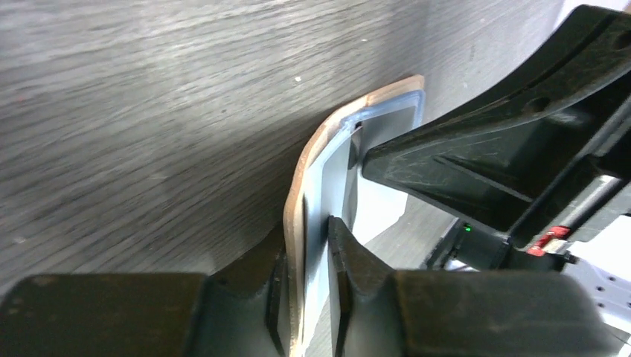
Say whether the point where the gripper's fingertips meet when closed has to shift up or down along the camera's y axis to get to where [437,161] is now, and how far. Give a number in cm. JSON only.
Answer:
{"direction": "up", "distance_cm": 2.7}

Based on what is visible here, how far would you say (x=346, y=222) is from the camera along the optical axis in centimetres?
18.1

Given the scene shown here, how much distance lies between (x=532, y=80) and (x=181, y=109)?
5.66 inches

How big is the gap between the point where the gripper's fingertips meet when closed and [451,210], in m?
0.07

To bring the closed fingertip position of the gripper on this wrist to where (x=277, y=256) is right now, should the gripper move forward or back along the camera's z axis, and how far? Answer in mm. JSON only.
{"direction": "back", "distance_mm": 58}

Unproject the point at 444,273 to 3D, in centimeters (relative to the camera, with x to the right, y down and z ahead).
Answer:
(1.4, 1.0, 3.5)

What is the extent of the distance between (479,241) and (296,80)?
0.45 metres

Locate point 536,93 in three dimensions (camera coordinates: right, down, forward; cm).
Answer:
(9.2, -3.6, 13.3)

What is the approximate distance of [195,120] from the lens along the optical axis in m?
0.10

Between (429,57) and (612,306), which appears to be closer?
(429,57)

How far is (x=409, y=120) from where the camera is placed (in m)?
0.20

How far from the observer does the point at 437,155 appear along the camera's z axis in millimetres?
153

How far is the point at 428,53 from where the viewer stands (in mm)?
204

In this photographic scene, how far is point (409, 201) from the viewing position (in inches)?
11.19

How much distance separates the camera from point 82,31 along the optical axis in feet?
0.23

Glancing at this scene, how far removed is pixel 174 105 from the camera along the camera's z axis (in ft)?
0.30

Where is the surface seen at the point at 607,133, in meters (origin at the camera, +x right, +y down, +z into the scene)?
(0.114, -0.018, 0.125)

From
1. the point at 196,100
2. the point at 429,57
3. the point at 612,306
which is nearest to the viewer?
the point at 196,100

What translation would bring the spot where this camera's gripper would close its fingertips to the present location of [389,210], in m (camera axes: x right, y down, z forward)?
(0.056, 0.004, 0.082)

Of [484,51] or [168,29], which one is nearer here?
[168,29]

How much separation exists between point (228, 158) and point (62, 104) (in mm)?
51

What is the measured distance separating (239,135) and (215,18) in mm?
38

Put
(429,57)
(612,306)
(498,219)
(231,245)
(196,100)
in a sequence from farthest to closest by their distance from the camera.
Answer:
1. (612,306)
2. (429,57)
3. (498,219)
4. (231,245)
5. (196,100)

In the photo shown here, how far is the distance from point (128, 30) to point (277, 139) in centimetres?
6.4

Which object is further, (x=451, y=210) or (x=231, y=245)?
(x=451, y=210)

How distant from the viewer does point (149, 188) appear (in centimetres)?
9.6

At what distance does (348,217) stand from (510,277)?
14.6cm
